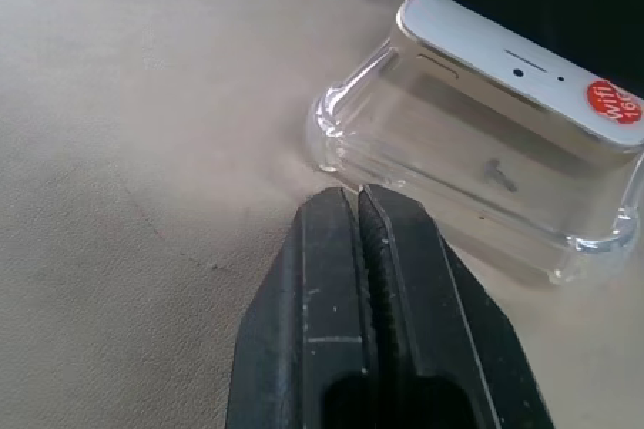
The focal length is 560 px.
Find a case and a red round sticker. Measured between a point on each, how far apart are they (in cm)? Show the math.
Case: at (535, 208), depth ≈ 10.9 cm
Red round sticker: at (610, 101), depth ≈ 10.6 cm
Gap across the image ≈ 2.5 cm
Depth gap = 10.9 - 10.6 = 0.3 cm
Total distance = √(gap across the image² + depth gap²) = √(2.5² + 0.3²) = 2.5 cm
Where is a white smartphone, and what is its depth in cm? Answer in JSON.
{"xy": [556, 20], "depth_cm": 11.8}
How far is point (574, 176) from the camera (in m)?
0.113
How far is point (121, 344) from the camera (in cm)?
8.7
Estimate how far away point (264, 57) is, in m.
0.122
